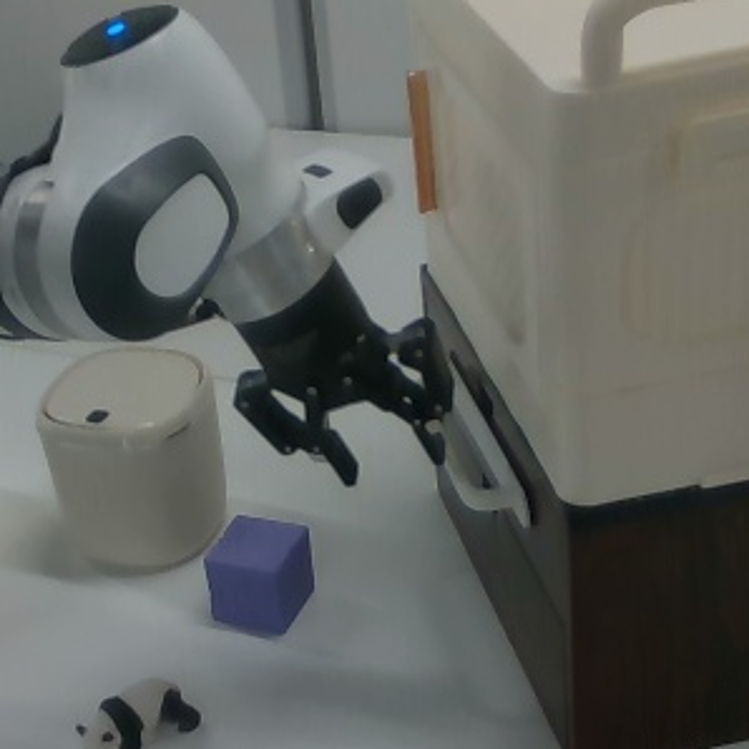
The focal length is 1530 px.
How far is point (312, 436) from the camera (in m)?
0.994
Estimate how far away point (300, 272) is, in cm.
87.1
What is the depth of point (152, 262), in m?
0.773
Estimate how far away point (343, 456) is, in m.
1.021
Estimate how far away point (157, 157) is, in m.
0.782
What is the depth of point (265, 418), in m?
0.988
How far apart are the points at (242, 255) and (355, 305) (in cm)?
9.7
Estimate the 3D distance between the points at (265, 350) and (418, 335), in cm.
9.5
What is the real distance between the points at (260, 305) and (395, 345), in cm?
10.4
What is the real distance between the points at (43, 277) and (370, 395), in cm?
25.5
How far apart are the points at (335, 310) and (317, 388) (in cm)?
6.7
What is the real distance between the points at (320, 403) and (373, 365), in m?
0.044
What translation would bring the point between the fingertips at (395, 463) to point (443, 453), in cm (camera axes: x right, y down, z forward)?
2.9, -0.6, -2.4
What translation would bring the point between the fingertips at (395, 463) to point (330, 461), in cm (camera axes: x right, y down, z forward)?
-4.4, -0.2, -0.9
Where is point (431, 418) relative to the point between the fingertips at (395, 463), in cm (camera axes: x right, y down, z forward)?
1.8, -2.9, -4.6
